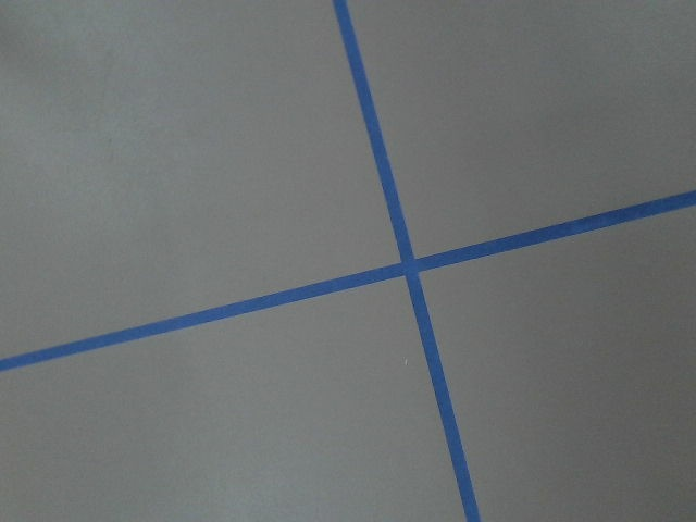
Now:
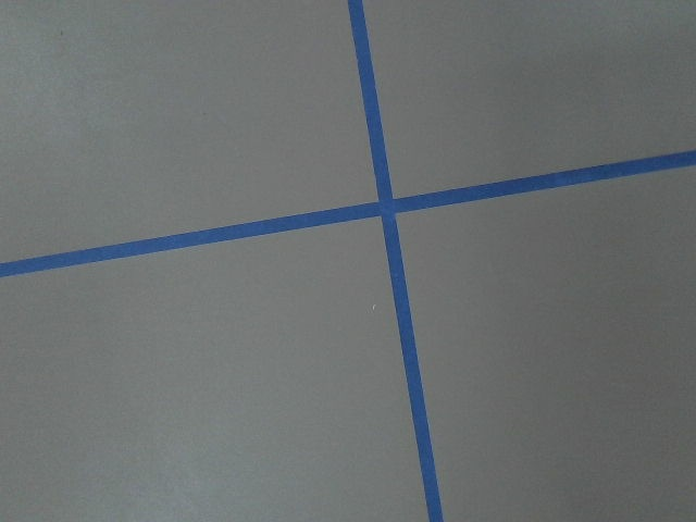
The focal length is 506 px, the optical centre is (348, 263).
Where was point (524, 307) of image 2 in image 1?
[551, 351]
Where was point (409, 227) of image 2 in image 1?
[432, 284]
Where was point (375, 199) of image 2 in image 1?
[398, 260]
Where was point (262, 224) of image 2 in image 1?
[296, 292]
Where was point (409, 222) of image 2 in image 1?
[431, 279]
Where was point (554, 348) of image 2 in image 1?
[585, 390]
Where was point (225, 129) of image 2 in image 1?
[257, 209]
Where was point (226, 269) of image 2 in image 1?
[268, 335]
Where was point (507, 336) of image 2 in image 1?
[537, 381]
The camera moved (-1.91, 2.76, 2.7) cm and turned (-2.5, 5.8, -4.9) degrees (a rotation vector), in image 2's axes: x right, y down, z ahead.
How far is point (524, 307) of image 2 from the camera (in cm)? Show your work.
Same point in image 1: (551, 351)
Lens distortion: small
With the camera's turn undone = (551, 351) rotated by (2.5, -5.8, 4.9) degrees = (486, 340)
Parallax in x = 486 - 524 = -38 px
Pixels from centre = 486 - 348 = 138 px
Depth = (focal length * move right - pixels from centre * move ahead) / parallax = (506 * (-1.91) - 138 * 2.7) / (-38) = (-966.46 - 372.6) / (-38) = -1339.06 / (-38) = 35.2 cm
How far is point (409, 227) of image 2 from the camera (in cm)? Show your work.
Same point in image 1: (432, 284)
Lens distortion: small
With the camera's turn undone = (432, 284) rotated by (2.5, -5.8, 4.9) degrees = (379, 267)
Parallax in y = 267 - 227 = 40 px
Pixels from centre = 267 - 263 = 4 px
Depth = (focal length * move down - pixels from centre * move ahead) / parallax = (506 * 2.76 - 4 * 2.7) / 40 = (1396.56 - 10.8) / 40 = 1385.76 / 40 = 34.6 cm
